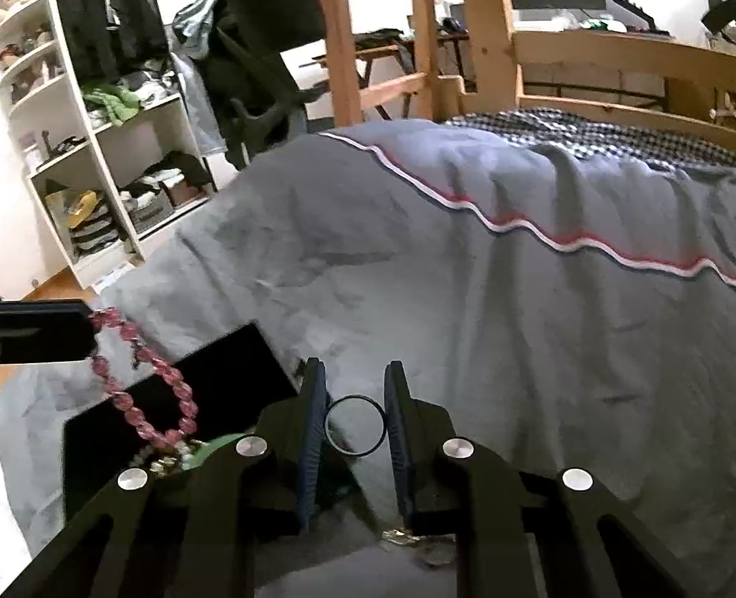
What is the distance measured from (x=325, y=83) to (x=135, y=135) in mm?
1464

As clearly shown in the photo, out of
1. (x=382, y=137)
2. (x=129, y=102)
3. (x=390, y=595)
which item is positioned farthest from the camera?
(x=129, y=102)

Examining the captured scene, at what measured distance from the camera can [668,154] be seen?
477 mm

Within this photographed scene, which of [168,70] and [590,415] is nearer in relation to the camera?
[590,415]

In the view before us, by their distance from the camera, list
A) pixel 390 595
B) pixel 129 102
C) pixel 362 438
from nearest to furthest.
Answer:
pixel 390 595 < pixel 362 438 < pixel 129 102

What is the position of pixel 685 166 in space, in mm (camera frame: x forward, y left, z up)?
(384, -440, 174)

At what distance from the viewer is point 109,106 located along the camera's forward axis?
58.63 inches

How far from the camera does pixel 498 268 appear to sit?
307 millimetres

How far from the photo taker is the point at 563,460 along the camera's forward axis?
0.187 metres

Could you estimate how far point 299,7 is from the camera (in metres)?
0.405

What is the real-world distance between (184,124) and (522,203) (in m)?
2.196

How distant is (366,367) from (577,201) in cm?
26.3

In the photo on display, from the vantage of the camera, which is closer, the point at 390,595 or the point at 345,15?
the point at 390,595

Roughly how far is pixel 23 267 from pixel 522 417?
2683mm

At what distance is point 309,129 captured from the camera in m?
1.445

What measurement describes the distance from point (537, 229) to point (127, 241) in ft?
7.066

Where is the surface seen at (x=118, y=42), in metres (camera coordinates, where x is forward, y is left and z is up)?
(1.403, 1.299, 1.323)

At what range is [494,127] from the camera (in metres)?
0.689

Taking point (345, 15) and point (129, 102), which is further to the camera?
point (129, 102)

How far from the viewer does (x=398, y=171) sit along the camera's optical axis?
15.50 inches

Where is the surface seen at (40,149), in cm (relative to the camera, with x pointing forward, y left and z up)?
(147.0, 179.8, 79.6)

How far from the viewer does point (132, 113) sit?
1.550m

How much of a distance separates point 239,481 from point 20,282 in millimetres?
2716
